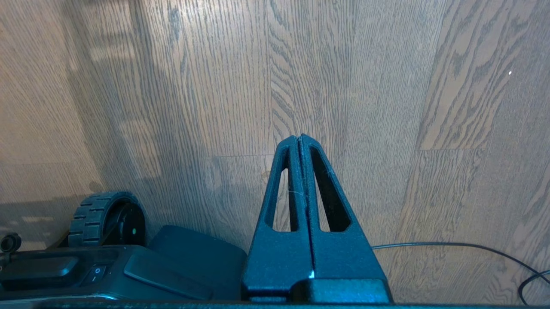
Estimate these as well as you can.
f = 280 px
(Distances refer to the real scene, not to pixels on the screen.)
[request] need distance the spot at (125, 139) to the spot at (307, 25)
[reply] Approximately 36.4 centimeters
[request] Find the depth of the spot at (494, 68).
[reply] Approximately 42.2 centimeters
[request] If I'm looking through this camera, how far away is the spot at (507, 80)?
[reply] Approximately 43.2 centimeters
